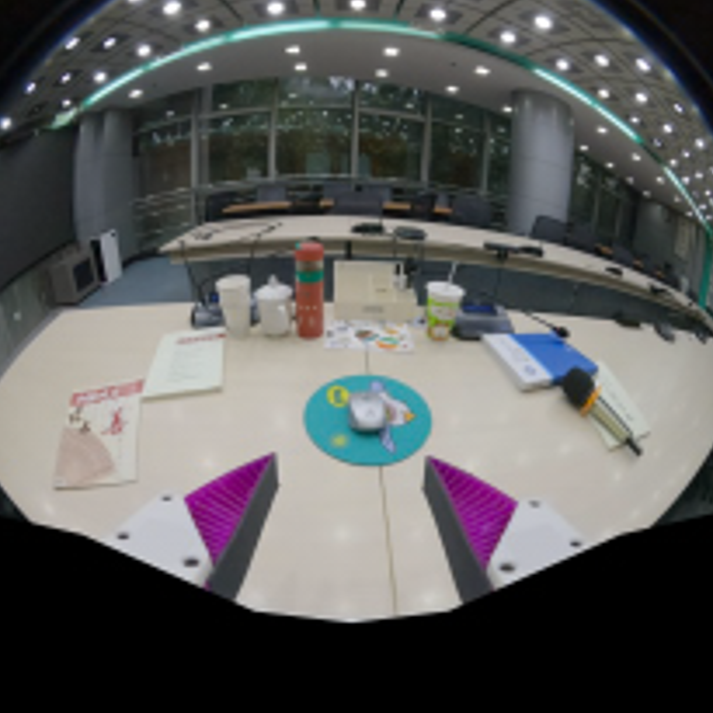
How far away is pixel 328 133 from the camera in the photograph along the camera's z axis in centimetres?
401.5

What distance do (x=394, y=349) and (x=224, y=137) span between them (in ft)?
17.053

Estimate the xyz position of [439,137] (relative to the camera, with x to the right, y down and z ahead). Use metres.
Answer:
(1.508, -3.872, 4.210)

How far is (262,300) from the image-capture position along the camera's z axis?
0.666 metres

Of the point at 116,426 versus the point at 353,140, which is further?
the point at 353,140

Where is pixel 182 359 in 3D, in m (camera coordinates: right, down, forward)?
(-0.393, 0.010, 0.609)

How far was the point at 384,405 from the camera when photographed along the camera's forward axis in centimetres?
50.8

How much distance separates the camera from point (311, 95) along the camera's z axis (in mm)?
3518

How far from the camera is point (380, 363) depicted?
2.162ft

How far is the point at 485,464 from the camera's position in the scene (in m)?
0.435

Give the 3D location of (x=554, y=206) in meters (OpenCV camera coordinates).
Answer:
(2.719, -2.005, 3.094)

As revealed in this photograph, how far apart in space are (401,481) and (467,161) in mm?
5878

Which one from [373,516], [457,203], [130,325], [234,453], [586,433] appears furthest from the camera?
[457,203]

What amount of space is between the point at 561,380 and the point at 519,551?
25.30 inches

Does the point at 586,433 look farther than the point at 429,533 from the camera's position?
Yes

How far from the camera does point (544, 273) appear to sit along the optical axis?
1.826 m

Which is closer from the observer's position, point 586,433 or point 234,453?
point 234,453

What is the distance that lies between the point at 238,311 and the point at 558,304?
3.787m

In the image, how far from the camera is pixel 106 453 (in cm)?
37.1

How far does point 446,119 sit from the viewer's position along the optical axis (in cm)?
399.0

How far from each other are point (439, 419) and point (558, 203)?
4.250m

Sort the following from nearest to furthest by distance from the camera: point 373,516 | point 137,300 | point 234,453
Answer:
point 373,516 → point 234,453 → point 137,300

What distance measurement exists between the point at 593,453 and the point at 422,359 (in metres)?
0.438
